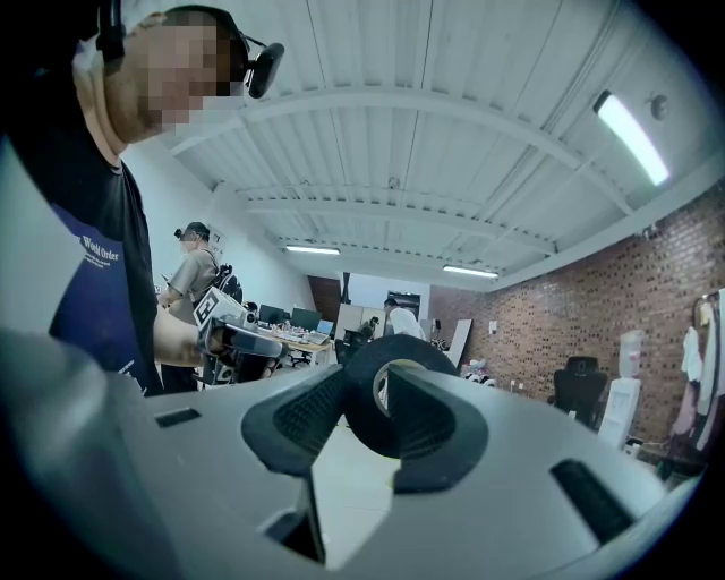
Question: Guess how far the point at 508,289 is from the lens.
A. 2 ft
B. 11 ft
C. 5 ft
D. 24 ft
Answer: B

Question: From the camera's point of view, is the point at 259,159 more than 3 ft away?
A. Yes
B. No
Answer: A

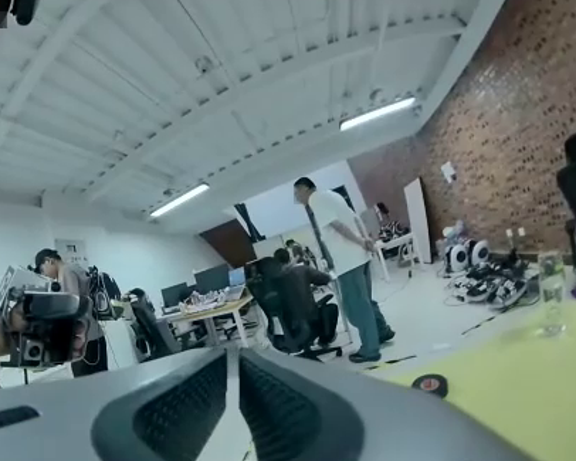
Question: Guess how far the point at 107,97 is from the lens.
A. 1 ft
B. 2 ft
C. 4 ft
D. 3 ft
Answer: C

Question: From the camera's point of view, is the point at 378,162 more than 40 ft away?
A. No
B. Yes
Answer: A

